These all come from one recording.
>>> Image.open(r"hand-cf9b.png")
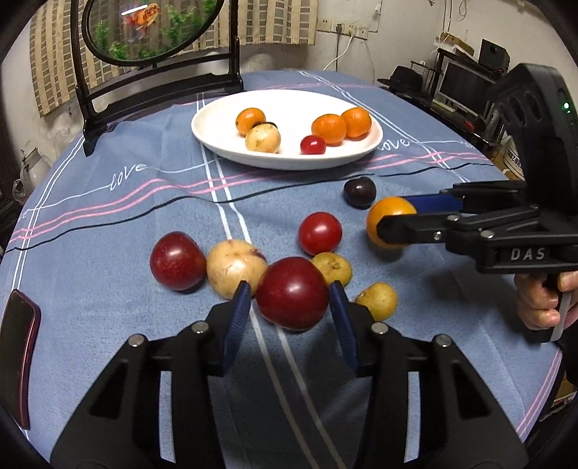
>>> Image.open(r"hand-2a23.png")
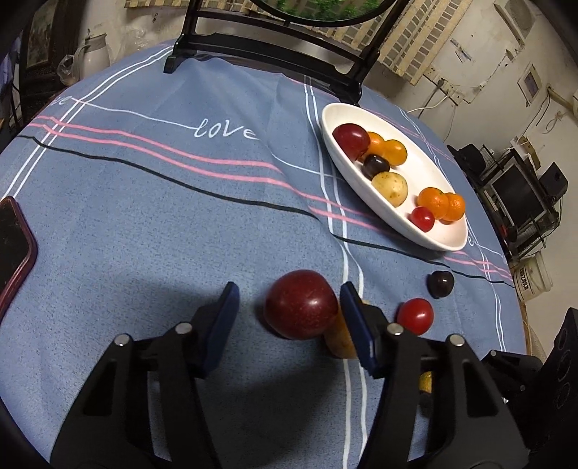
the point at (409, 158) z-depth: 32 cm
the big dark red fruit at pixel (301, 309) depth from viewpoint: 10 cm
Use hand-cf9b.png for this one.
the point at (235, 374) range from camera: 10 cm
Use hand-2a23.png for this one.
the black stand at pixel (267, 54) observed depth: 31 cm
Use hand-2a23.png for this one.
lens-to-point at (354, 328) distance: 9 cm
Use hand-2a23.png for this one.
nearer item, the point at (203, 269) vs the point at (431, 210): The point at (203, 269)
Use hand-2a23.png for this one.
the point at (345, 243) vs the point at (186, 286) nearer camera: The point at (186, 286)
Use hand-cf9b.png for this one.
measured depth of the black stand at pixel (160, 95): 34 cm
